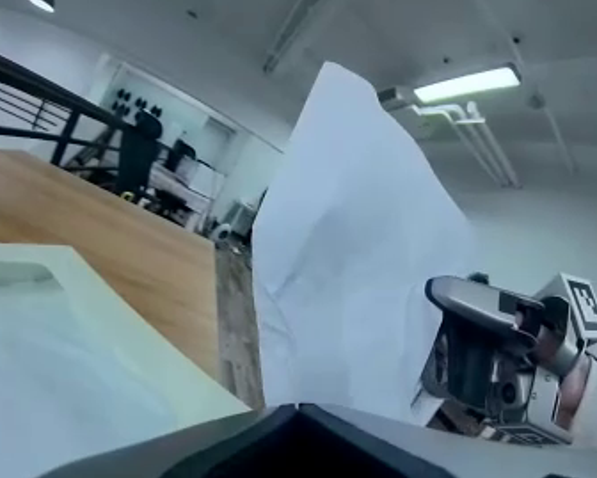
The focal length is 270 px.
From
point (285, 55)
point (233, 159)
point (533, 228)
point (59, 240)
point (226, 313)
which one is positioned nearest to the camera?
point (59, 240)

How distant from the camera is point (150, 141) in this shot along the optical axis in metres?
1.934

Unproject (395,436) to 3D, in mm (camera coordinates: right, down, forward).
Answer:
(31, 61, 68)

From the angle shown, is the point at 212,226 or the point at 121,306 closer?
the point at 121,306

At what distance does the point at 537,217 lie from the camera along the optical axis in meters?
2.669

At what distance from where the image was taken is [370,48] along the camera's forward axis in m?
3.237

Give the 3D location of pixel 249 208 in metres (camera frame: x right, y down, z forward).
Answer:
(-0.989, -0.627, 5.445)

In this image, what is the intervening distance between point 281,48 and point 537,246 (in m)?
4.680

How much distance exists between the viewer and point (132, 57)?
4226 mm

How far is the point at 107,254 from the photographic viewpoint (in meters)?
0.451

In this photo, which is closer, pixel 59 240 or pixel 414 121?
pixel 59 240

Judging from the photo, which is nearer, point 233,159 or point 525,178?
point 525,178

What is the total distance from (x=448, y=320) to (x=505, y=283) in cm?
337.5

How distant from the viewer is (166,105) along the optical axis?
518.6cm

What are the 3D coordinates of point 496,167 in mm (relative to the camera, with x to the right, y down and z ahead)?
(2412, -932, 2895)

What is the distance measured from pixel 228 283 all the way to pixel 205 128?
389.9cm

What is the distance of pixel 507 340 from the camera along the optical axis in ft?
0.597

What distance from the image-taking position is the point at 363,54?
342.0 centimetres

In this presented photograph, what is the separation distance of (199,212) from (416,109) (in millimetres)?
2765

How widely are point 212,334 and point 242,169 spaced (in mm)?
5525

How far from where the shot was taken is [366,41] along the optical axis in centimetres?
313.9

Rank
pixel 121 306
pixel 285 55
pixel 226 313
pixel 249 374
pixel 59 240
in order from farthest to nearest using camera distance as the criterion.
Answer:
1. pixel 285 55
2. pixel 226 313
3. pixel 249 374
4. pixel 59 240
5. pixel 121 306

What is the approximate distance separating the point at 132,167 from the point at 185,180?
573mm
